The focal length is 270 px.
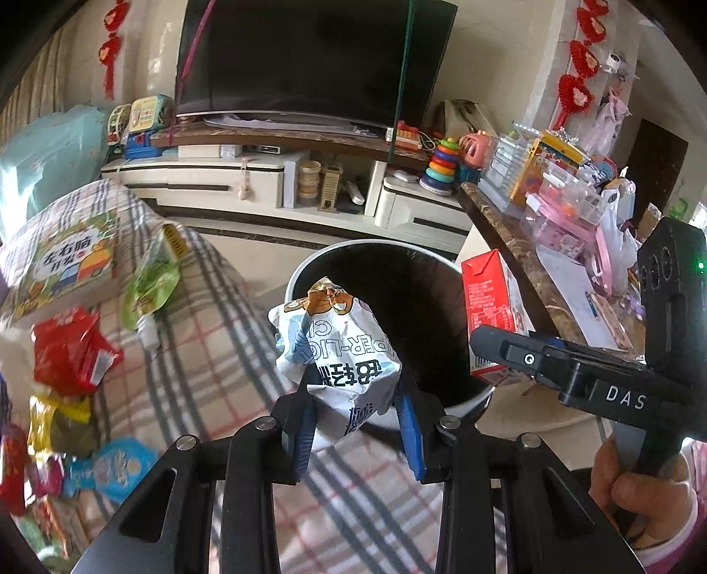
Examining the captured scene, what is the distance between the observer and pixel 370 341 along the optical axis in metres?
0.109

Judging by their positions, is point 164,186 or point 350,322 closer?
point 350,322

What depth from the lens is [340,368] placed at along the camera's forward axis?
106mm

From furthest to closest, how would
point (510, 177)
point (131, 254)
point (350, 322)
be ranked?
point (510, 177), point (131, 254), point (350, 322)

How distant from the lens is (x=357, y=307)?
0.117 m

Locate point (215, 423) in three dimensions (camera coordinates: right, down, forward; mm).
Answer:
(-90, 79, 150)

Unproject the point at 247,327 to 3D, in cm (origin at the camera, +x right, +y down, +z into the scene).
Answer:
(-8.4, 2.2, 20.5)

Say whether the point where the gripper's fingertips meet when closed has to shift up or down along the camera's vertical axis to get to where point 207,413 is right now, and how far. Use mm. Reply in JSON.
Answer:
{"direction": "down", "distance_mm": 40}

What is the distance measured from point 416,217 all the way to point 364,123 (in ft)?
1.546

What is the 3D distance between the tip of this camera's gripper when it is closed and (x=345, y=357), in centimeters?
2.6

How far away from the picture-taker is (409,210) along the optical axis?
109.5 cm

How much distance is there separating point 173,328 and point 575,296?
617 millimetres

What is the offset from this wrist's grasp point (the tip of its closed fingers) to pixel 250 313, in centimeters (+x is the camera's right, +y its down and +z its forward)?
(-8.7, -2.3, 8.9)

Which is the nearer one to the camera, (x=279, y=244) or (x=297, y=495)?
(x=297, y=495)

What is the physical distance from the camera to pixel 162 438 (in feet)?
0.429

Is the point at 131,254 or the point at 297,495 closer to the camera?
the point at 297,495

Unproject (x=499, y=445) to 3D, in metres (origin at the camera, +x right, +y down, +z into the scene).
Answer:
(0.043, 0.044, 0.068)

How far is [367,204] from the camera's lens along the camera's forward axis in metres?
1.172

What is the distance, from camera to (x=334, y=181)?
43.38 inches

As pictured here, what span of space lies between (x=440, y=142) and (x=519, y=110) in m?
0.596

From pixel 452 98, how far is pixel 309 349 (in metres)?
1.395

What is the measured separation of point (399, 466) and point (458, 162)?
42.38 inches

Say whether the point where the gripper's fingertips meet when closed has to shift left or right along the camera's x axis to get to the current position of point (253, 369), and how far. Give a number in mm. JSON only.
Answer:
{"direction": "left", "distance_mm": 72}

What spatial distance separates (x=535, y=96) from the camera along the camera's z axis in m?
0.916

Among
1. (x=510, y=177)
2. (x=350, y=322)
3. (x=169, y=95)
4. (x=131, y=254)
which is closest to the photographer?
(x=350, y=322)

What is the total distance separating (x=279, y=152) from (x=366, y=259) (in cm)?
102.9

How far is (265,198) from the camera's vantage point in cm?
110.2
